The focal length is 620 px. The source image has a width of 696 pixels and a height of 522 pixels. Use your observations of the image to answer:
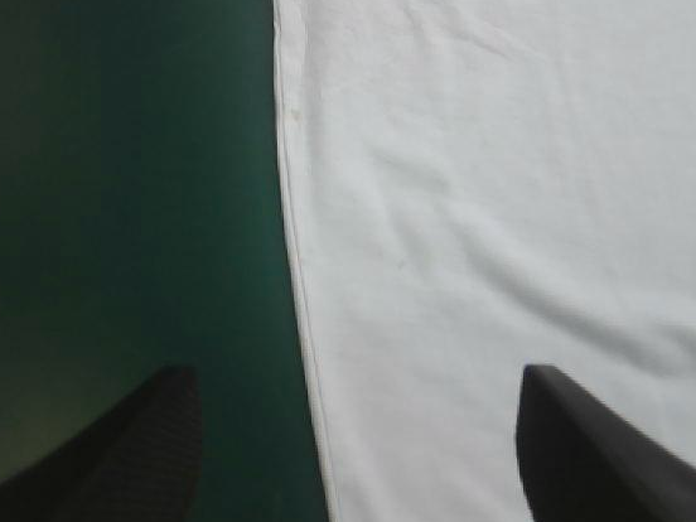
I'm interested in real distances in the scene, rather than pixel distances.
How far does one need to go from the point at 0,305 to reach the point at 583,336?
27.9 cm

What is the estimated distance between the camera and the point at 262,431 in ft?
0.96

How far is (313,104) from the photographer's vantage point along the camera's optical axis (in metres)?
0.32

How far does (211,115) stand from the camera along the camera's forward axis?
0.32 meters

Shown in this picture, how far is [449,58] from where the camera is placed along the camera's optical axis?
33.3cm

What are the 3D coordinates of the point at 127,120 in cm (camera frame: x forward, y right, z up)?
(31.9, -11.2, 7.2)

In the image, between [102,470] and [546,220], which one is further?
[546,220]

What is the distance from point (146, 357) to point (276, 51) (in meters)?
0.17

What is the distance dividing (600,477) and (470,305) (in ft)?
0.73

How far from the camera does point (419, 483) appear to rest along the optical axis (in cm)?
29.1

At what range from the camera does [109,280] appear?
0.30 meters

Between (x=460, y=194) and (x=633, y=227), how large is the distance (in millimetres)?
90

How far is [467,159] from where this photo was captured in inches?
12.72

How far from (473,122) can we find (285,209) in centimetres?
11.0

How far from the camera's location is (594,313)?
310 millimetres

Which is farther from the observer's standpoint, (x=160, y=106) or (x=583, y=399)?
(x=160, y=106)

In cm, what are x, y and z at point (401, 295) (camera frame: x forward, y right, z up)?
(30.7, 2.6, -1.7)

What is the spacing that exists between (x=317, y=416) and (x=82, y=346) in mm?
114

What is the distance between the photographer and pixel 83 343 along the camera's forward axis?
0.30m

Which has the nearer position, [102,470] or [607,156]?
[102,470]

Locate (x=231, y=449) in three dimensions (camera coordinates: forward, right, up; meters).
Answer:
(0.291, -0.053, -0.087)
